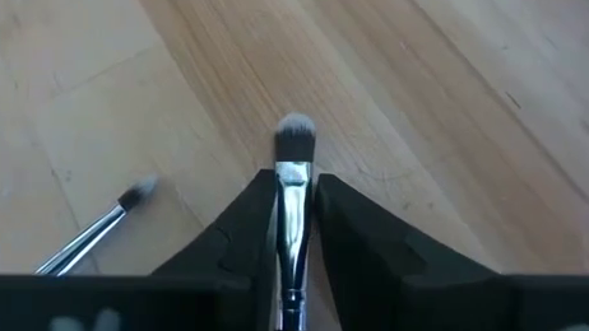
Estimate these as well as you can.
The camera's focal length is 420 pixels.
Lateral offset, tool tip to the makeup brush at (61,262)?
Estimate: 0.053 m to the left.
